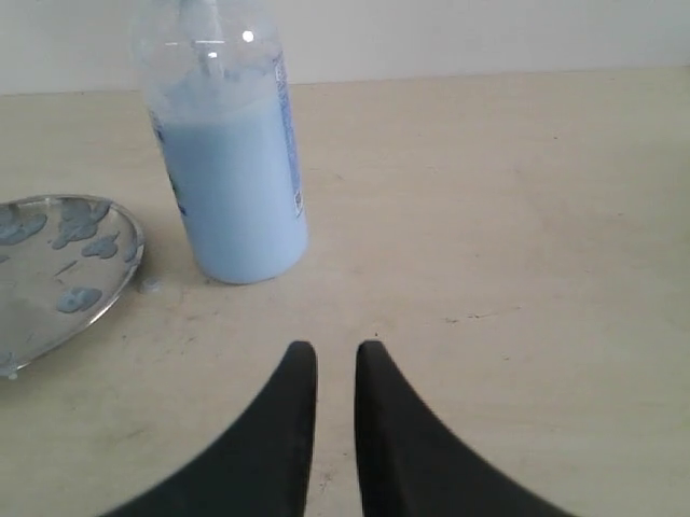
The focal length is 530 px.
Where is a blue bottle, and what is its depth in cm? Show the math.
Pixel: (233, 163)
Edge pixels: (161, 148), (292, 123)
Span in the image = √((292 - 161)² + (148 - 123)²) = 133 px
Real span ≈ 8.2 cm
Distance from the camera = focal length × real span / span in the image = 530 × 8.2 / 133 = 32.7 cm
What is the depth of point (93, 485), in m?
0.274
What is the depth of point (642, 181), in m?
0.448
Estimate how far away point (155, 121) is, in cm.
31.4
